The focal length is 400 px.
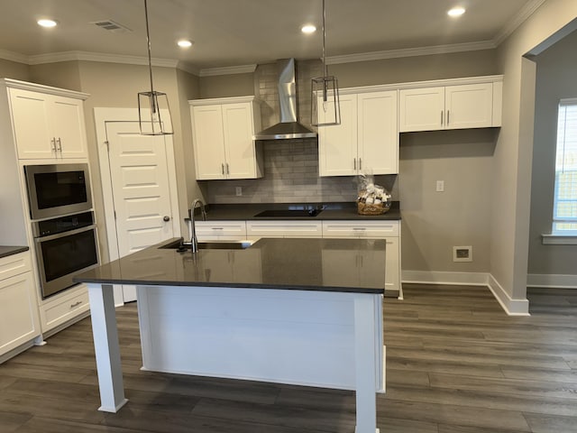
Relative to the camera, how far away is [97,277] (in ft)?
7.15

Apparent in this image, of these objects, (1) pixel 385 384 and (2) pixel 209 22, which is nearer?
(1) pixel 385 384

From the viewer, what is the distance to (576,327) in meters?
3.28

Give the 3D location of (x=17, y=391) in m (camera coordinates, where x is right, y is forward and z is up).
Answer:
(-1.84, 2.70, -1.19)

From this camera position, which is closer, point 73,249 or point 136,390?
point 136,390

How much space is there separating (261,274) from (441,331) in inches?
78.1

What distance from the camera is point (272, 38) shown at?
3684 millimetres

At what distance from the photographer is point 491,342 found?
3.08 meters

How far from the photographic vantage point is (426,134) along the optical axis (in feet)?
14.3

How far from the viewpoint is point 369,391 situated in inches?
77.5

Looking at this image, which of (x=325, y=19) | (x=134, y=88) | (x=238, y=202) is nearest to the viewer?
(x=325, y=19)

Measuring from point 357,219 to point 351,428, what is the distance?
217 cm

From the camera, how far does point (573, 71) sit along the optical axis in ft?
13.0

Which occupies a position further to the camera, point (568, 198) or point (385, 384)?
point (568, 198)

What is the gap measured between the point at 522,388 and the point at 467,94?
2708mm

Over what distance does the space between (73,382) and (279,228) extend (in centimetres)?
227

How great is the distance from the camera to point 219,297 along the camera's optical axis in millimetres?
2576

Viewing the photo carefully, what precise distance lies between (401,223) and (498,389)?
227cm

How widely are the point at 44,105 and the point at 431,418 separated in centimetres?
377

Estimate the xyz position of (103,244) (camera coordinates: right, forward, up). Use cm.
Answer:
(-190, 407, -28)

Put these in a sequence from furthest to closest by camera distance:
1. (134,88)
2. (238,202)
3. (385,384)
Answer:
(238,202), (134,88), (385,384)

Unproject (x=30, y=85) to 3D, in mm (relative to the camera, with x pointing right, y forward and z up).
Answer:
(-2116, 3258, 1075)

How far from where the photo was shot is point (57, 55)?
12.6ft
